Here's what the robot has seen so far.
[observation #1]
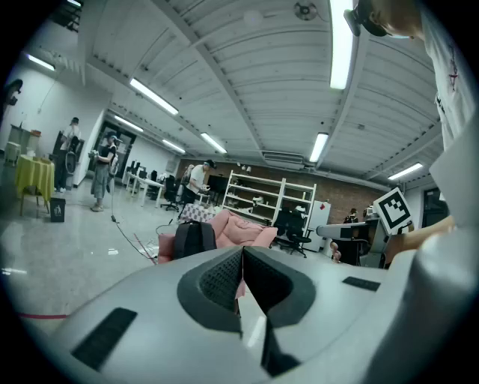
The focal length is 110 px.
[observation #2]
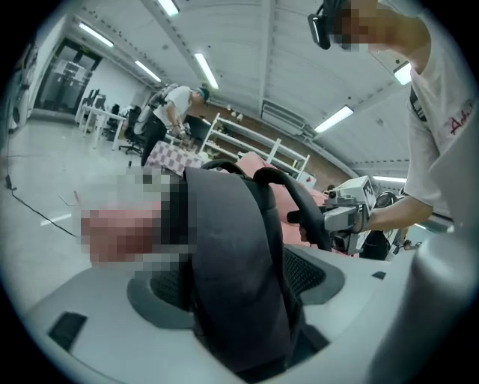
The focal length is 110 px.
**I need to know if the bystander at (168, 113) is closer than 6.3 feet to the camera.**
yes

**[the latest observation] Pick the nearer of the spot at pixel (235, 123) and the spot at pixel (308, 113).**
the spot at pixel (308, 113)

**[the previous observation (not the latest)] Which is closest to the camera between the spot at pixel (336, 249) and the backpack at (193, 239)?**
the spot at pixel (336, 249)

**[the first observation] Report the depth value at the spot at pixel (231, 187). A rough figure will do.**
approx. 15 feet

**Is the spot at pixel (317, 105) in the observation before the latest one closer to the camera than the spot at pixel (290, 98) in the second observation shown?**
yes

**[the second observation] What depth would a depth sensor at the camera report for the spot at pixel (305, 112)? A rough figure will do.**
approx. 8 feet

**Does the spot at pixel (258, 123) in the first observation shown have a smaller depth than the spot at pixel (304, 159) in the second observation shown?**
yes

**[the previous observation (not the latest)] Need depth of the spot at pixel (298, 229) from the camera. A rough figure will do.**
approx. 9 feet

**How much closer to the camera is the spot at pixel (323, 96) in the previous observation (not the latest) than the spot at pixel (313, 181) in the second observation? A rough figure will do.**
6 feet

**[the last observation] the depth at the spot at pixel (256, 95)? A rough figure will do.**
approx. 9 feet

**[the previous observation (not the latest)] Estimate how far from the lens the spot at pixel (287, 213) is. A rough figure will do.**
approx. 10 feet

